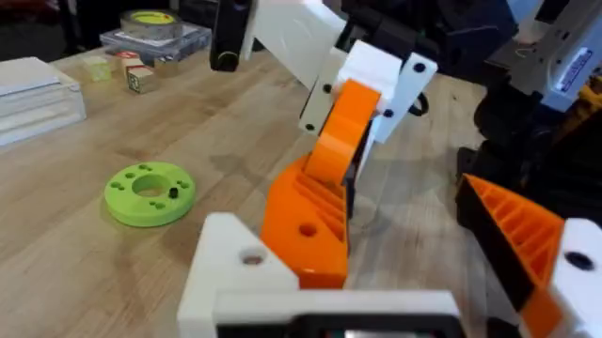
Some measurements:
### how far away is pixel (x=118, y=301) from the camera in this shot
It's roughly 280mm from the lens.

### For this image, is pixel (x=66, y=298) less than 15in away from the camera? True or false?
true

